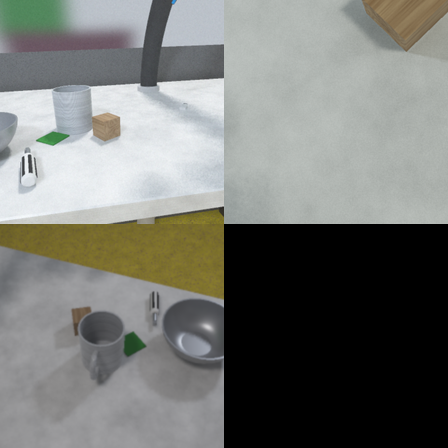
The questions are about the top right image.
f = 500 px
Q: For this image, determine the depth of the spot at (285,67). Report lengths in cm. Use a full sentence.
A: The spot at (285,67) is at a depth of 36.5 centimeters.
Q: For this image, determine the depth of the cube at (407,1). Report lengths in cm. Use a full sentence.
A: The cube at (407,1) is at a depth of 31.3 centimeters.
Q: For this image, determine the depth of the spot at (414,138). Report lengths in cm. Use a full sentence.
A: The spot at (414,138) is at a depth of 34.8 centimeters.
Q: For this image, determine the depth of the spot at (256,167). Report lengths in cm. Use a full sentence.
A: The spot at (256,167) is at a depth of 36.4 centimeters.
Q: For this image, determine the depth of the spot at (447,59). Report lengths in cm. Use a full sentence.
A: The spot at (447,59) is at a depth of 34.8 centimeters.
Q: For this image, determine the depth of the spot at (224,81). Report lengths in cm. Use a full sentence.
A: The spot at (224,81) is at a depth of 37.2 centimeters.
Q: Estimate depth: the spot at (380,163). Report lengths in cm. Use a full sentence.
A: The camera depth at the spot at (380,163) is 35.0 centimeters.
